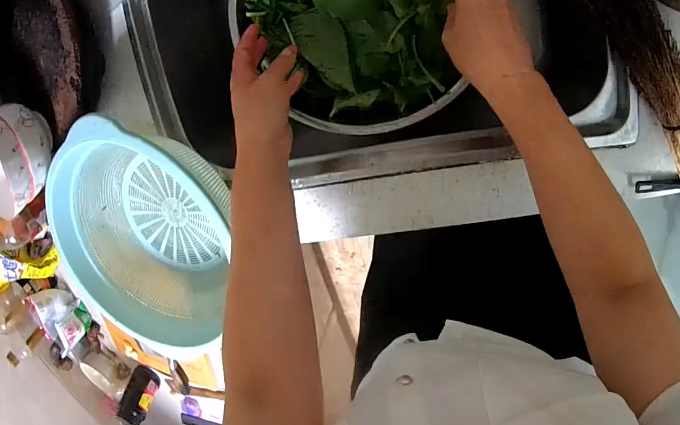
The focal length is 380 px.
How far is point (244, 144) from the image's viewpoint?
1.015 ft

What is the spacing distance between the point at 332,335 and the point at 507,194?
1084mm

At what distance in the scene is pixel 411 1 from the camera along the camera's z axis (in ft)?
1.126

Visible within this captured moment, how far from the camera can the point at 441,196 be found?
419 millimetres

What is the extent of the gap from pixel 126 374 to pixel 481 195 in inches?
36.58

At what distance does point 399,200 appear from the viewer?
432mm

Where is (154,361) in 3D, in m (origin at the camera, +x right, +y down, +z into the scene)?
(-0.438, 0.340, 0.753)

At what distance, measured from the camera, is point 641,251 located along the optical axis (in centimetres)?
22.0

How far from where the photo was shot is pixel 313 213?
1.514ft

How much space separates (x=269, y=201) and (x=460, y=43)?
20.3 cm

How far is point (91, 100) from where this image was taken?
0.438m

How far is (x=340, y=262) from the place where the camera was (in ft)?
4.693

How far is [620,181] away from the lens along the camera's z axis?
0.357 meters

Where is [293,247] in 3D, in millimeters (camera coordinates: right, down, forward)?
(-41, 30, 326)

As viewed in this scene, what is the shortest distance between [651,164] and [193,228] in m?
0.600

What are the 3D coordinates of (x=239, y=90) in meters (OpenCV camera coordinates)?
(-0.093, -0.108, 0.320)
